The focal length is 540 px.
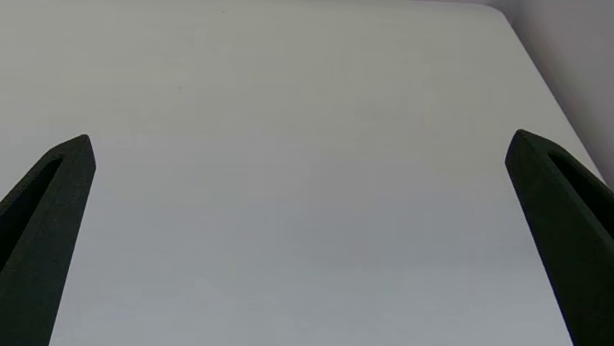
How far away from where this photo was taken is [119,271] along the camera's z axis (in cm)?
33.5

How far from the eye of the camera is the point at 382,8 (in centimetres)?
66.1

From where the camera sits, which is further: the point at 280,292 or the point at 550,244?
the point at 280,292

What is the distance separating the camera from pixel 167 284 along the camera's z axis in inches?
13.08

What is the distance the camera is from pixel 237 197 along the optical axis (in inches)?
15.59

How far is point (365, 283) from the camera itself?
34.9 cm

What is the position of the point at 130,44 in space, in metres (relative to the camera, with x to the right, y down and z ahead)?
(-0.188, -0.137, 0.552)

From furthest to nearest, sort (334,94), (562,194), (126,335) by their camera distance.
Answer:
(334,94) → (126,335) → (562,194)

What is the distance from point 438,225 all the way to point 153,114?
0.26 meters

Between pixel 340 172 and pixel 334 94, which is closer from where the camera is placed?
pixel 340 172

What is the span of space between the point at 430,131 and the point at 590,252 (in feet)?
1.29

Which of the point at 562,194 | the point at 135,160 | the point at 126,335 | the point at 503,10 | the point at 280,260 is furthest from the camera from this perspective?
the point at 503,10

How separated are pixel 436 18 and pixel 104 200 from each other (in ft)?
1.49

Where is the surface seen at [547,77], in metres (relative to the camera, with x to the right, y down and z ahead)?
(0.247, -0.099, 0.585)

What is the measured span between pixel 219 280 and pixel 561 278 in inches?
10.33

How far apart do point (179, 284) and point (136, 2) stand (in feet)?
1.40

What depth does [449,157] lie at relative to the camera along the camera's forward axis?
0.46m

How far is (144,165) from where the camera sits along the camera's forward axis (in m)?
0.41

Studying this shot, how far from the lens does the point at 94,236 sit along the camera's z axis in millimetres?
355

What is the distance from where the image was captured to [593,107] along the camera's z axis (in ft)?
1.66

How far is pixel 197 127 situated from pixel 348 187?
14.1cm

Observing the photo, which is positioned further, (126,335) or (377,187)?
(377,187)

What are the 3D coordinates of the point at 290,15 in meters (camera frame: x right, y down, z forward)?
(-0.021, -0.186, 0.633)
